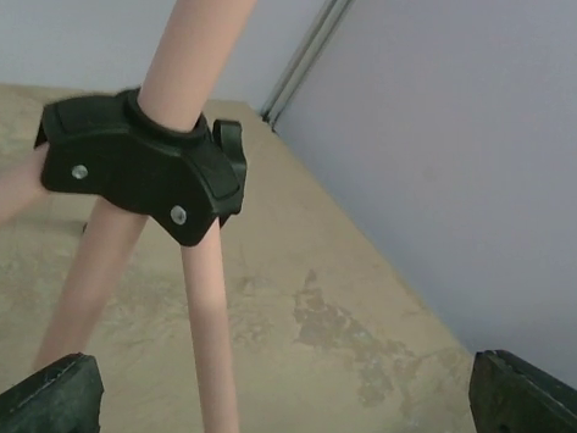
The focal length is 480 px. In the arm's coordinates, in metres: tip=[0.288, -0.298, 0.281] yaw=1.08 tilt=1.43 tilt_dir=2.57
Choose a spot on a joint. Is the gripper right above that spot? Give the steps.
Joint: at (175, 178)
Where the gripper would land: below the picture
Offset right in the picture ≈ -0.032 m
Offset up in the picture ≈ 0.064 m
Picture right, in the arm's axes = (cos(yaw), sin(yaw)) = (cos(1.08), sin(1.08)) = (0.471, 0.882)
Picture up, in the arm's axes = (-sin(yaw), cos(yaw)) = (-0.882, 0.471)
Move = offset right × picture right + offset up × picture up = -0.032 × (0.471, 0.882) + 0.064 × (-0.882, 0.471) = (-0.072, 0.002) m
New position = tip + move = (0.288, -0.298) + (-0.072, 0.002) = (0.216, -0.296) m
Length of the move = √((-0.072)² + 0.002²) = 0.072 m
Lined up (within 0.02 m)? 0.072 ≥ 0.02, so no
